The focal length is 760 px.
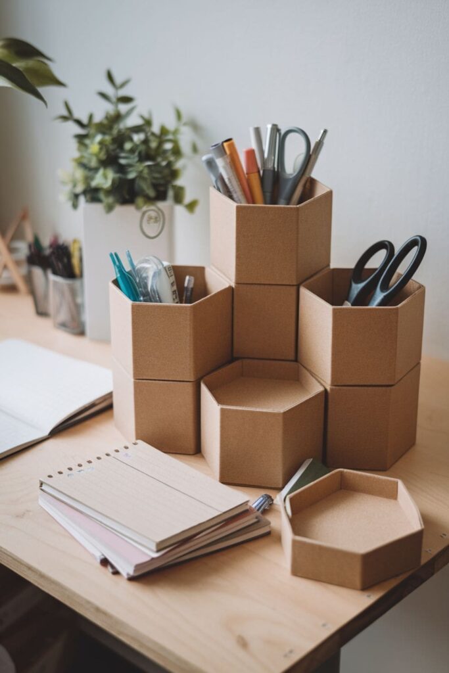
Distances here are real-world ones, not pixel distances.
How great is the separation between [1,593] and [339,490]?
1.86ft

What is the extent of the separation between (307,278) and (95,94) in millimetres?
681

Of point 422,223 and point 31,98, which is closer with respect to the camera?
point 422,223

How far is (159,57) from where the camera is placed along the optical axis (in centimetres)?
121

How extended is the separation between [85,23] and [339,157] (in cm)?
54

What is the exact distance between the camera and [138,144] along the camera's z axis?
1.08m

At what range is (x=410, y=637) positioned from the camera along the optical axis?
1.10 m

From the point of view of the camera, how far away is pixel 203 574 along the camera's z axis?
0.64m

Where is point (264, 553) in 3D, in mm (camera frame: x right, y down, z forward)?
(35, 191, 669)

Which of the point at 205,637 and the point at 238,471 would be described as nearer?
the point at 205,637

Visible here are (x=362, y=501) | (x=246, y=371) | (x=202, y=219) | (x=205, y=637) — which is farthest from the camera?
(x=202, y=219)

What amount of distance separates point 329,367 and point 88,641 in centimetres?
61

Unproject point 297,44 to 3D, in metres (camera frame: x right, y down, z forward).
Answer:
(0.10, -0.40, 1.04)

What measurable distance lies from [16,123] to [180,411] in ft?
2.99

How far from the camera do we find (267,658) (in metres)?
0.55

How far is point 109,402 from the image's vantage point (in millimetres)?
951

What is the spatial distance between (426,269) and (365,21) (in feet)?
1.08

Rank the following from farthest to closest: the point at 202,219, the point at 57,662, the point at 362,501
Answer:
the point at 202,219, the point at 57,662, the point at 362,501

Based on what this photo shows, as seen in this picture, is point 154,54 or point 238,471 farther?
point 154,54

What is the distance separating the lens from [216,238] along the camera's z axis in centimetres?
87

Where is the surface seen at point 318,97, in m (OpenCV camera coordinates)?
(0.13, -0.33, 1.05)

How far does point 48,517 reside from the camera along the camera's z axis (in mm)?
720

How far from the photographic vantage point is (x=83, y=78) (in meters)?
1.34
